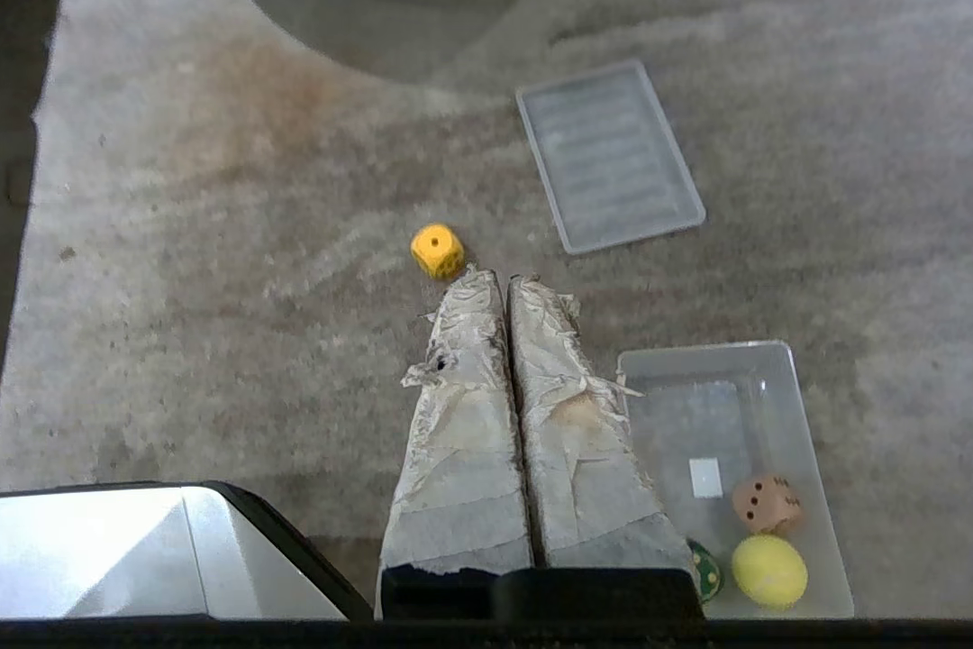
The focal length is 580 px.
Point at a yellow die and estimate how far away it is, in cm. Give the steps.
Location: (438, 250)
Opposite edges: (420, 265), (459, 239)
Size in pixels = sqrt((459 - 420)^2 + (265 - 239)^2) = 47 px
Physical size ≈ 5.8 cm
Depth = focal length * physical size / size in pixels = 580 * 5.8 / 47 = 71.6 cm
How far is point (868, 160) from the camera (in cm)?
74.9
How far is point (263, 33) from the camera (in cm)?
92.9
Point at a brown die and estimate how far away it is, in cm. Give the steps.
Location: (765, 505)
Opposite edges: (739, 518), (793, 491)
Size in pixels = sqrt((793 - 739)^2 + (518 - 491)^2) = 60 px
Physical size ≈ 5.9 cm
Depth = focal length * physical size / size in pixels = 580 * 5.9 / 60 = 57.0 cm
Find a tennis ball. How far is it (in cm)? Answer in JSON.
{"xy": [769, 571], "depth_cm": 55.5}
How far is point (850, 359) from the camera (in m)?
0.668
